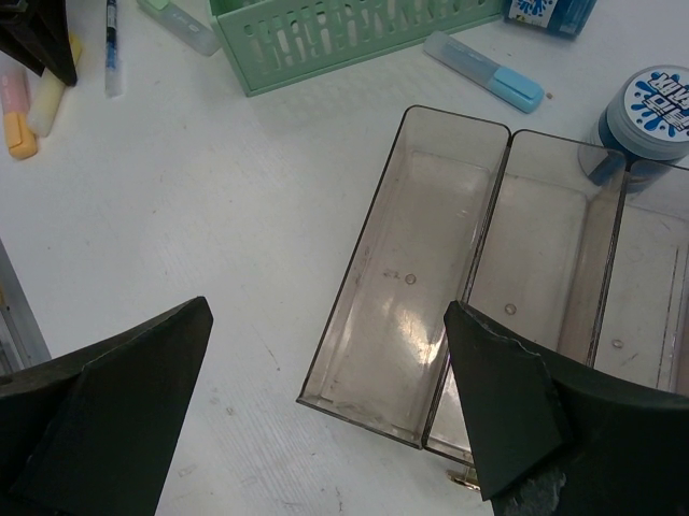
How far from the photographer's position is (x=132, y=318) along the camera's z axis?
1.152ft

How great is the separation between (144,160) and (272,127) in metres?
0.126

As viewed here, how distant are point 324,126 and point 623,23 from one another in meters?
0.291

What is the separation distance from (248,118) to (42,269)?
0.231m

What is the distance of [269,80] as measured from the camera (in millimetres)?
393

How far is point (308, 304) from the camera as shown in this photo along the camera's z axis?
0.338 metres

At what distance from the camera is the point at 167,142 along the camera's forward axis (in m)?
0.400

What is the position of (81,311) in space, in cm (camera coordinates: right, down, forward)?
(-22.6, 4.0, 35.8)

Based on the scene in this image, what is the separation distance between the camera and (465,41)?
0.397 meters

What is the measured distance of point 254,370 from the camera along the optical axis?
0.327 m

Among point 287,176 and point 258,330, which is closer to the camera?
point 258,330

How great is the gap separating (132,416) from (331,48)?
14.45 inches

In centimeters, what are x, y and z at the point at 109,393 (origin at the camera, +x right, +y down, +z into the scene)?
(-4.9, 2.7, 8.7)

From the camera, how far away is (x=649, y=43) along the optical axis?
0.374 metres

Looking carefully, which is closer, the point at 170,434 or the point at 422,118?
the point at 170,434

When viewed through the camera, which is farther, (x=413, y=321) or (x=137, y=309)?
(x=137, y=309)

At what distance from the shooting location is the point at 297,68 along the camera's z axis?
390mm

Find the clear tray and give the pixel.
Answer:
[424, 270]
